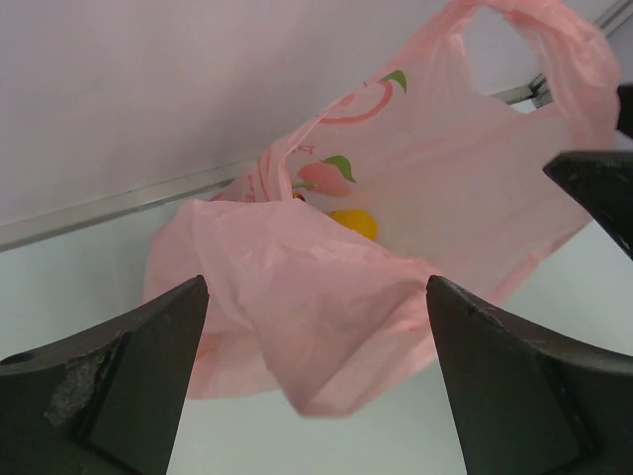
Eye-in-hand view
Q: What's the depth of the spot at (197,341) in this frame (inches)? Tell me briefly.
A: Close to 5.4 inches.
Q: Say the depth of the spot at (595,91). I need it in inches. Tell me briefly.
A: Around 7.9 inches.
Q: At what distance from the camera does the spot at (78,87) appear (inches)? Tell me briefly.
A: The camera is 11.8 inches from the spot at (78,87).
